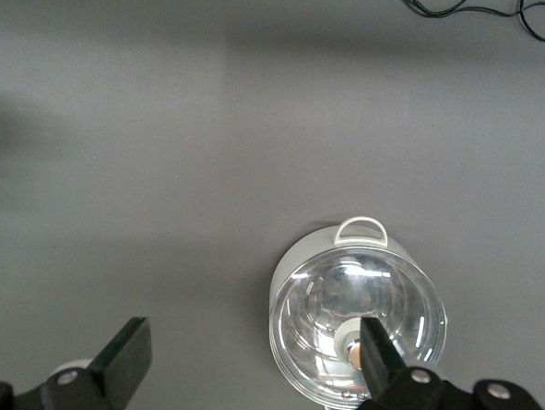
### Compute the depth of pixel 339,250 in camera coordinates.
0.473 meters

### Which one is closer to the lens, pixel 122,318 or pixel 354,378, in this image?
pixel 354,378

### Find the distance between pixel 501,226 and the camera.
0.584 meters

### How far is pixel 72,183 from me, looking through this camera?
0.598 meters

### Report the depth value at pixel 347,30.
0.548 meters

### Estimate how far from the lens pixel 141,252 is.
0.612 meters

